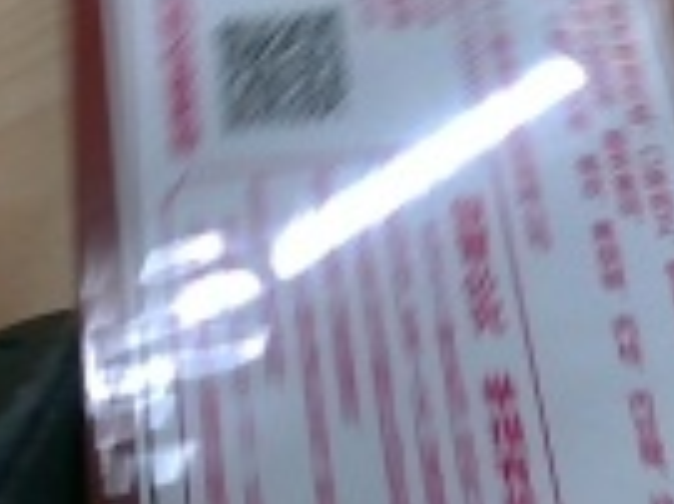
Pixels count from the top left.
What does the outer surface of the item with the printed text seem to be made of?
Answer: Shiny, clear plastic film
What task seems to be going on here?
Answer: Possibly handling or inspecting a printed package
Is it the surface at (x=122, y=286) or the surface at (x=72, y=296) that's closer to the camera?
Answer: the surface at (x=122, y=286)
So how far away from us is the surface at (x=531, y=471) in this picture, in cm?
Answer: about 7.9 cm
the depth at the red-edged sachet at (x=426, y=252), in cm?
Answer: about 8.5 cm
the surface at (x=461, y=197) further than 10 cm from cam
True or false?
Answer: false
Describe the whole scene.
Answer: A blurry close-up shows a shiny, pale item with rows of red print and a dark square code near the top. Bright white glare streaks across the middle and lower left. A pale brown surface shows at the upper left, with something dark below it.
